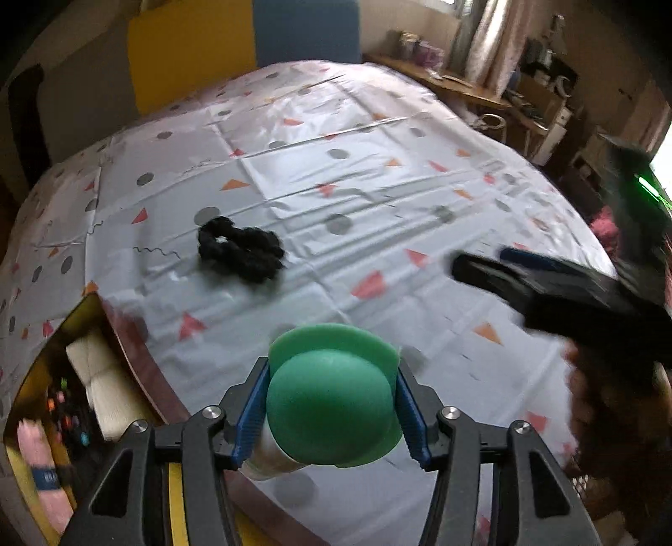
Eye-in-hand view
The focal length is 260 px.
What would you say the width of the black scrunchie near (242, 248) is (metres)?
Approx. 0.047 metres.
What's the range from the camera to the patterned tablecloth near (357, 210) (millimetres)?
Approx. 279 millimetres.
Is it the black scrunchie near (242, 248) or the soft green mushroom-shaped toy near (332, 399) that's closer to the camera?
The soft green mushroom-shaped toy.
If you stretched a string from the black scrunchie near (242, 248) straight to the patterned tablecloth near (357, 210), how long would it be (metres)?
Approx. 0.135 metres.
